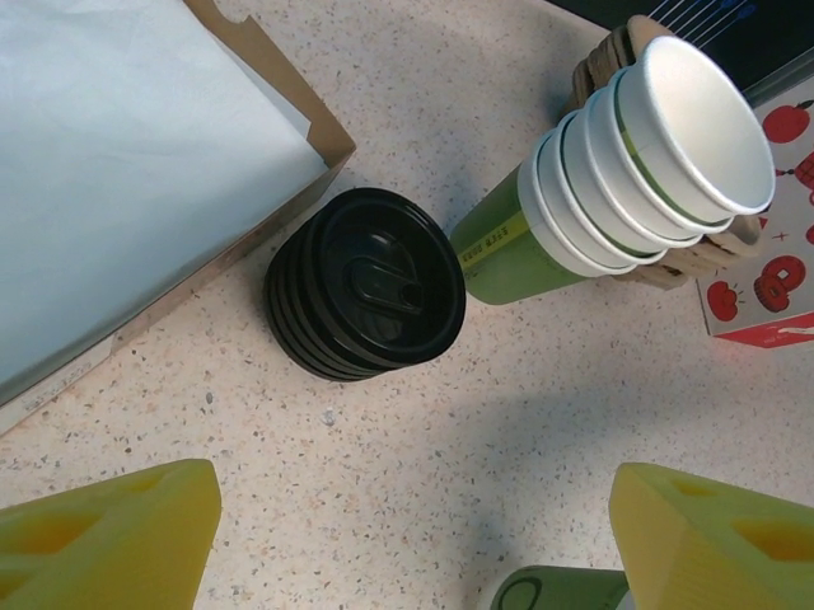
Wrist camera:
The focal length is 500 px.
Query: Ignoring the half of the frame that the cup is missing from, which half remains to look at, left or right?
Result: Right
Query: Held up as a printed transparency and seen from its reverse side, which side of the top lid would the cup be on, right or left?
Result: Left
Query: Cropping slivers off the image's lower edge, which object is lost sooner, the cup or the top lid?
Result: The top lid
